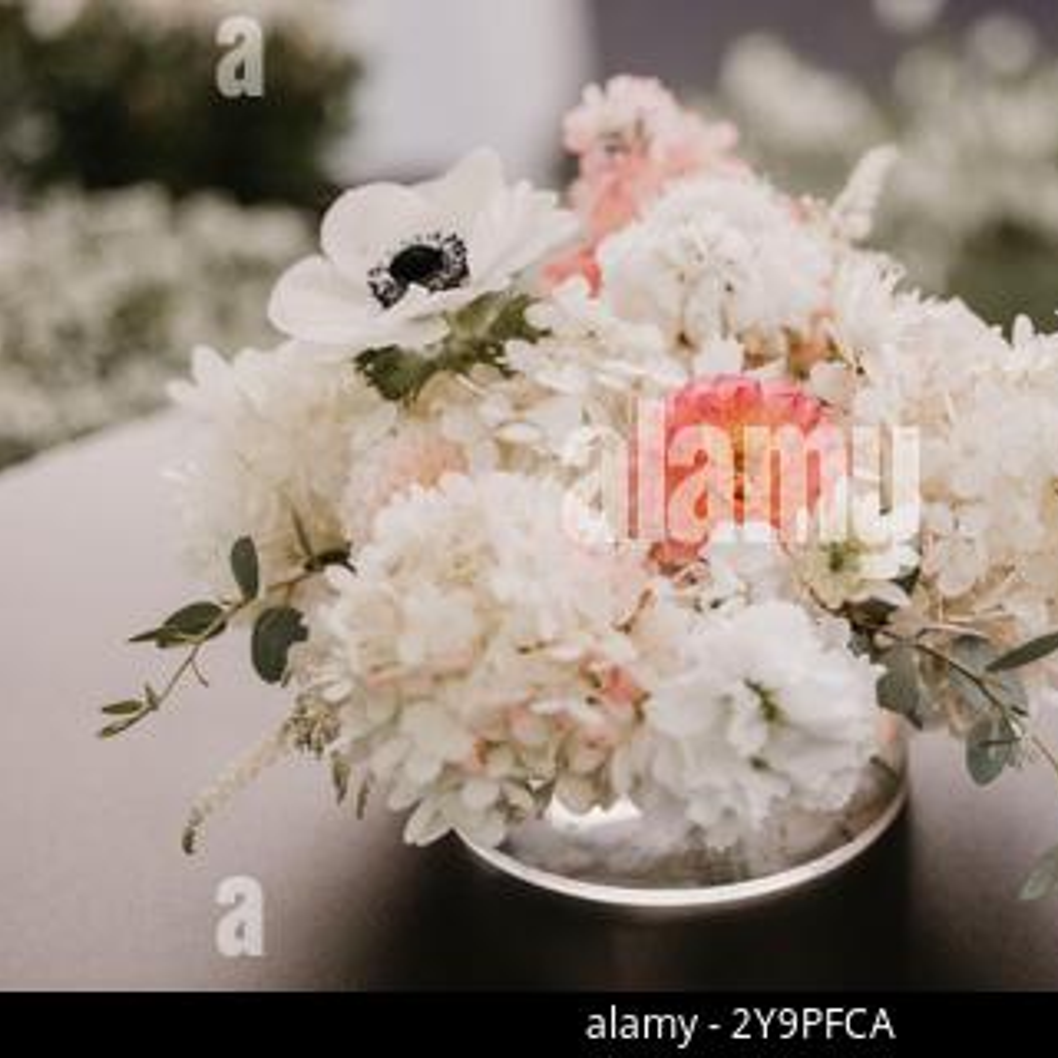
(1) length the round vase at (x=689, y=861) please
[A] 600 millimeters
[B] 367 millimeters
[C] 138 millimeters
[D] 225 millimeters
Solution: C
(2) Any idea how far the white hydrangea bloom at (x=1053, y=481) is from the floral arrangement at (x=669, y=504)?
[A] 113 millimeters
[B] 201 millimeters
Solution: A
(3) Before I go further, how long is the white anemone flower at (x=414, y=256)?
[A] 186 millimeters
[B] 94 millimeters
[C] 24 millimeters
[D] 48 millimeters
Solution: B
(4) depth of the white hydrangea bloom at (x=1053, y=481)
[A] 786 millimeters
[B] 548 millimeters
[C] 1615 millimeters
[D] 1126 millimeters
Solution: A
